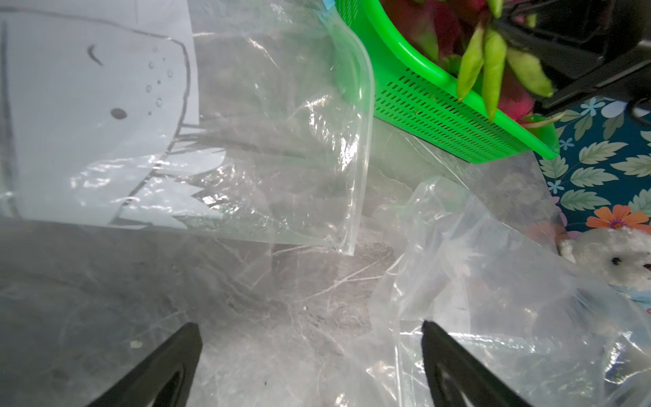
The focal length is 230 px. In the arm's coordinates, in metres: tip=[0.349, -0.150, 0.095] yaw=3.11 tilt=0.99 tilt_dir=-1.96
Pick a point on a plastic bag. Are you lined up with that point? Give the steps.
Plastic bag: at (188, 116)
Going straight down, the gripper lands at: (259, 326)
Offset right in the image ≈ -0.065 m
Offset up in the image ≈ 0.089 m
Image right, in the arm's axes = (cos(yaw), sin(yaw)) = (cos(3.11), sin(3.11)) = (-1.000, 0.032)
Image up, in the arm's axes = (-sin(yaw), cos(yaw)) = (-0.032, -1.000)
Move = offset right * image right + offset up * image up = -0.065 * (-1.000, 0.032) + 0.089 * (-0.032, -1.000) = (0.062, -0.091) m
Target = tip + move = (0.349, -0.150) + (0.062, -0.091) = (0.411, -0.241) m
Distance to move = sqrt(0.062^2 + (-0.091)^2) = 0.110 m
Lined up (within 0.02 m)? 0.110 >= 0.02, so no
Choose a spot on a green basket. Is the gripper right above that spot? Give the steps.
Green basket: at (417, 102)
Going straight down, the gripper lands at: (259, 326)
Offset right in the image ≈ 0.143 m
Offset up in the image ≈ 0.214 m
Image right, in the arm's axes = (cos(yaw), sin(yaw)) = (cos(3.11), sin(3.11)) = (-1.000, 0.032)
Image up, in the arm's axes = (-sin(yaw), cos(yaw)) = (-0.032, -1.000)
Move = offset right * image right + offset up * image up = 0.143 * (-1.000, 0.032) + 0.214 * (-0.032, -1.000) = (-0.150, -0.209) m
Target = tip + move = (0.349, -0.150) + (-0.150, -0.209) = (0.199, -0.359) m
Distance to move = sqrt((-0.150)^2 + (-0.209)^2) = 0.257 m
Lined up (within 0.02 m)? 0.257 >= 0.02, so no
